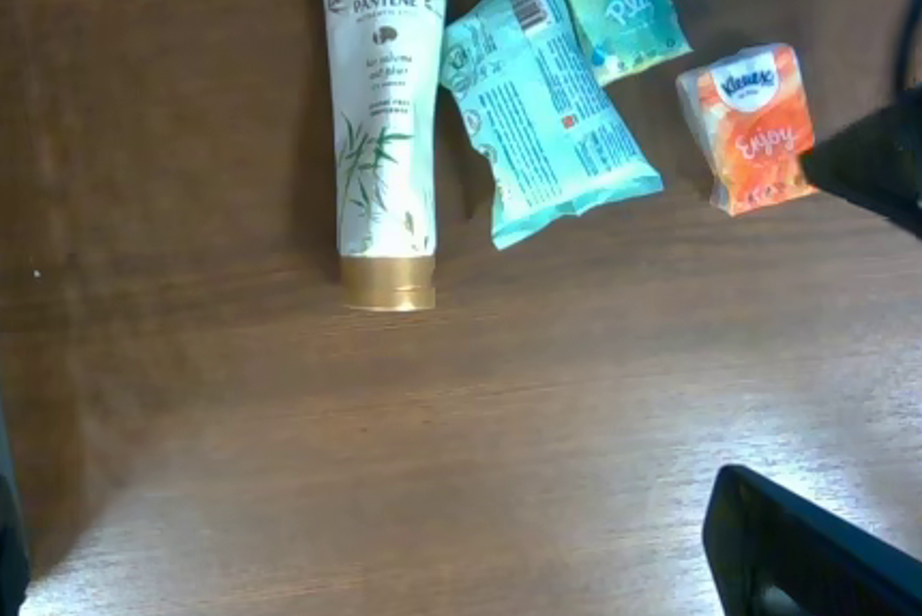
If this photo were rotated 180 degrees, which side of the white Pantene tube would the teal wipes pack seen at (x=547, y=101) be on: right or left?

left

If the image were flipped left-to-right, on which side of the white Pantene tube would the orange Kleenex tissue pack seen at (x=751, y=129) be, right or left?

left

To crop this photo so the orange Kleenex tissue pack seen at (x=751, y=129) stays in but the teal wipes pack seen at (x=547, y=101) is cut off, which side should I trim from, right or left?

left

